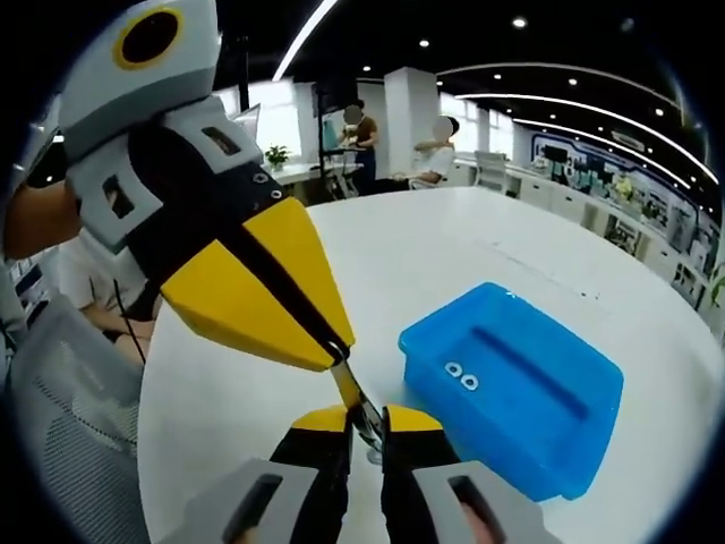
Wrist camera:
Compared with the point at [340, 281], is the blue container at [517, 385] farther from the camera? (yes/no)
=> no
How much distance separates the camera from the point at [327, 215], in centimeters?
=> roughly 58.5 centimeters
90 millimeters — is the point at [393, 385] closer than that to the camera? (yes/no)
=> no
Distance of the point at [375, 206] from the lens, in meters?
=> roughly 0.635 meters
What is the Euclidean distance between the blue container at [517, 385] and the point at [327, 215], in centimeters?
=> roughly 54.8 centimeters
